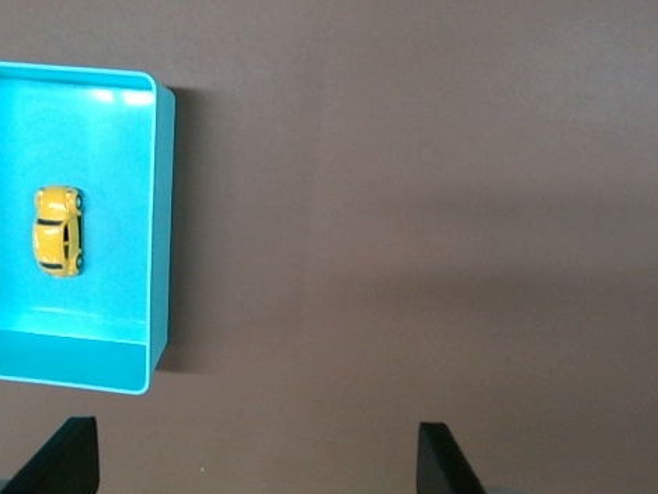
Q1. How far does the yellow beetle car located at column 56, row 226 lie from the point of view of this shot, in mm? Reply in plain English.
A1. From where the picture was taken, the yellow beetle car located at column 56, row 226 is about 599 millimeters away.

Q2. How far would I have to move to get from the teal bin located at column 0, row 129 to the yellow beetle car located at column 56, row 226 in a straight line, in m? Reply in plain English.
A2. From the teal bin located at column 0, row 129 to the yellow beetle car located at column 56, row 226 it is 0.132 meters.

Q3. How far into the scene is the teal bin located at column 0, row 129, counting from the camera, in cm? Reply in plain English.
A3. Relative to the camera, the teal bin located at column 0, row 129 sits at a depth of 61.3 centimeters.

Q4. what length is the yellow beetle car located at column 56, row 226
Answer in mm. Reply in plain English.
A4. In the real world, the longest dimension of the yellow beetle car located at column 56, row 226 is about 103 millimeters.

